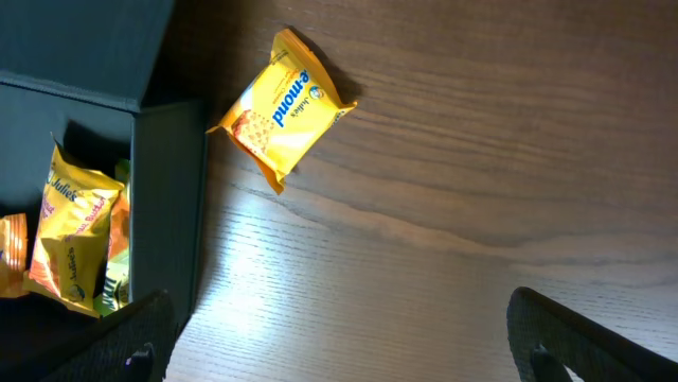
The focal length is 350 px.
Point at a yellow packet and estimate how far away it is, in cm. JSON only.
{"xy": [288, 107], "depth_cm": 19.8}
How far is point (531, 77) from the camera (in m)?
0.210
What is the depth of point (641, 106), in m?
0.213
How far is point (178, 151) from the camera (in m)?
0.192
